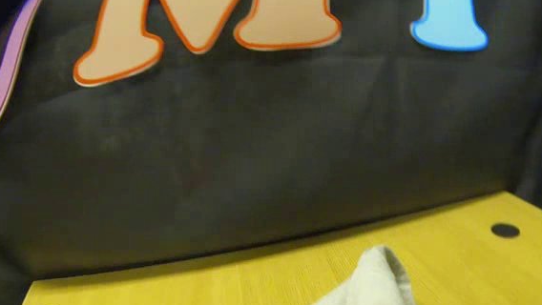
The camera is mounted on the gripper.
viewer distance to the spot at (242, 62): 38cm
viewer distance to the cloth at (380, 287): 14cm
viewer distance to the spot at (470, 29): 40cm
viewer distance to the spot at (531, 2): 40cm
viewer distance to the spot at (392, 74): 41cm
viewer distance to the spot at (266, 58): 38cm
